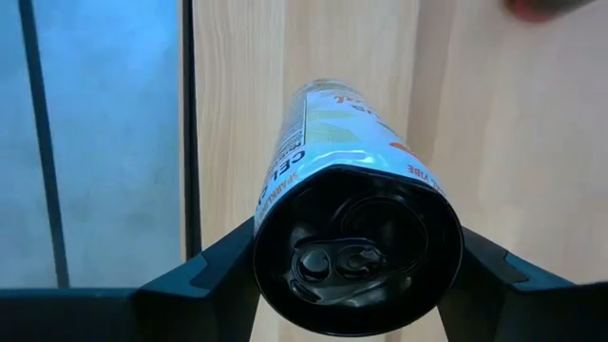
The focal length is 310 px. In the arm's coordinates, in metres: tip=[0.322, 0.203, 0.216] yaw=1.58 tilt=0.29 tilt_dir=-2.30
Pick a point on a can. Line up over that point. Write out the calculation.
Can: pixel (357, 246)
Spot straight below the gripper: (335, 227)
Offset right in the picture ≈ 0.009 m
Offset up in the picture ≈ 0.007 m (as if seen from straight overhead; perspective puts the point's pixel below the landing spot)
Picture right, in the arm's axes = (cos(yaw), sin(yaw)) = (cos(1.58), sin(1.58)) = (-0.009, 1.000)
Picture up, in the arm's axes = (-sin(yaw), cos(yaw)) = (-1.000, -0.009)
Move = offset right × picture right + offset up × picture up = 0.009 × (-0.009, 1.000) + 0.007 × (-1.000, -0.009) = (-0.007, 0.009) m
New position = tip + move = (0.322, 0.203) + (-0.007, 0.009) = (0.315, 0.212) m
Length of the move = √((-0.007)² + 0.009²) = 0.011 m
Already lined up (within 0.02 m)? 0.011 < 0.02, so yes
